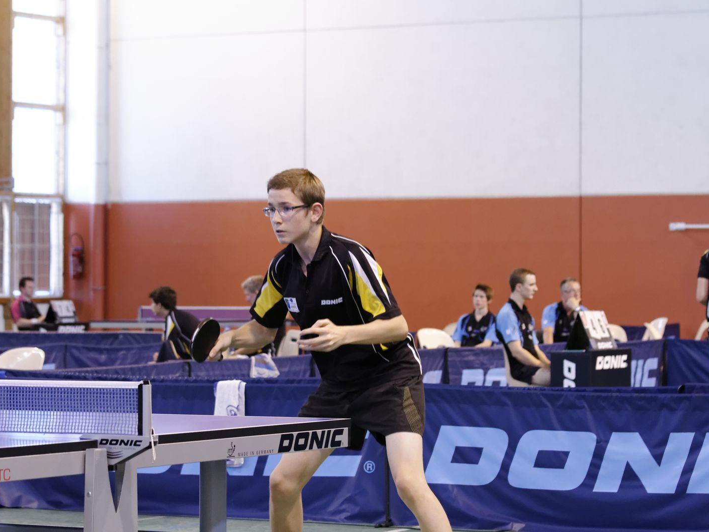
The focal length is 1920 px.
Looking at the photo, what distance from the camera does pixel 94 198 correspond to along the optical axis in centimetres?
3462

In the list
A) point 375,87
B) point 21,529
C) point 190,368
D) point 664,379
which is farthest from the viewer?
point 375,87

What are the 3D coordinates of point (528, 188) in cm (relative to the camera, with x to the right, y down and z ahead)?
(280, -125, 3096)

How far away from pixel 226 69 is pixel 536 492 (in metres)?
23.0

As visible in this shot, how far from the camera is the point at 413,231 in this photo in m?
31.9

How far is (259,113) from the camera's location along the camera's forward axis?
1307 inches

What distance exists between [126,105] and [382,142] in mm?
5339

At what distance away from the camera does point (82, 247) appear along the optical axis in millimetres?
34973

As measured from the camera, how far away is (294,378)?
41.3ft

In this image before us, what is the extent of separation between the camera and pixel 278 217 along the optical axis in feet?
22.3

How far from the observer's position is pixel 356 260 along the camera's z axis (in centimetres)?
693

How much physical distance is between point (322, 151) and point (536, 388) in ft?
69.4

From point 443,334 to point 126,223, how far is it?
43.4 feet

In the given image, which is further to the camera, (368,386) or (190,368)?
(190,368)

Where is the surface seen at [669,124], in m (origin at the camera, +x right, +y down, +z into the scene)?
(4.94, -2.22, 30.09)

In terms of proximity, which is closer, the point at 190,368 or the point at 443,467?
the point at 443,467

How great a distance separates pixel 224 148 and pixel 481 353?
14546 millimetres

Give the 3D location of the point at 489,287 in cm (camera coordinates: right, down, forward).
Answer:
(156, 25, 2227)

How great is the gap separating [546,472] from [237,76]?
22.8m

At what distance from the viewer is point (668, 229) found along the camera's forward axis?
1192 inches

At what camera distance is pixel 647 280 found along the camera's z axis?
3054 centimetres

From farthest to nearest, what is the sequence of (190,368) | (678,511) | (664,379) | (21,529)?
(664,379)
(190,368)
(678,511)
(21,529)

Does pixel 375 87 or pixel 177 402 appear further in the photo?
pixel 375 87
